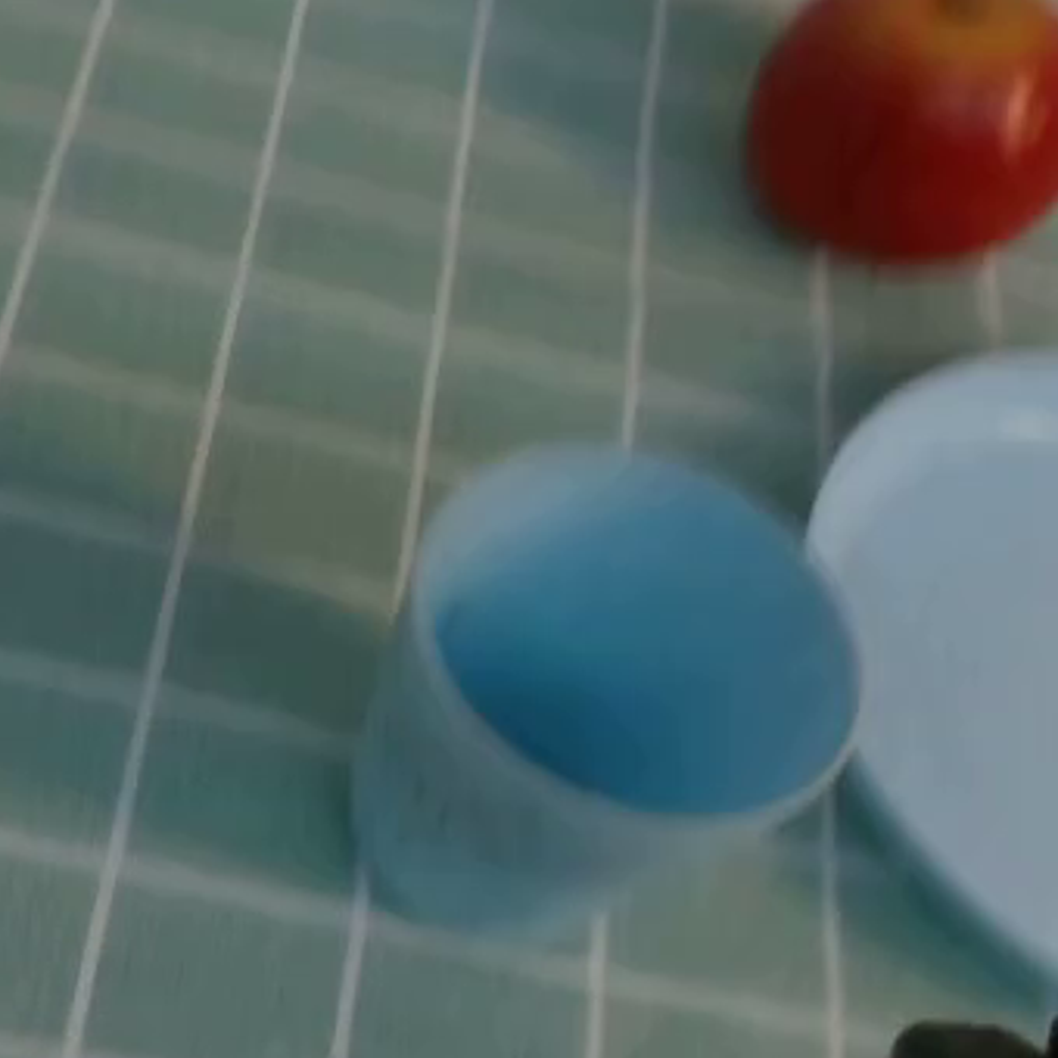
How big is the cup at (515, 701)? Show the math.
Physical size: about 9.5 cm
Opposite edges: (353, 782), (806, 559)
Apparent size = sqrt((806 - 353)^2 + (782 - 559)^2) = 505 px
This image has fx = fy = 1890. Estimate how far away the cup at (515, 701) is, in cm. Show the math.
Depth = focal length * physical size / apparent size = 1890 * 9.5 / 505 = 35.6 cm
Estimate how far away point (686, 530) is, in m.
0.35
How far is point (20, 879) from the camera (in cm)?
36.7
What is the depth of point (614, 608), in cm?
36.5
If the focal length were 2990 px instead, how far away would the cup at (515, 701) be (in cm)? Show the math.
Depth = focal length * physical size / apparent size = 2990 * 9.5 / 505 = 56.2 cm
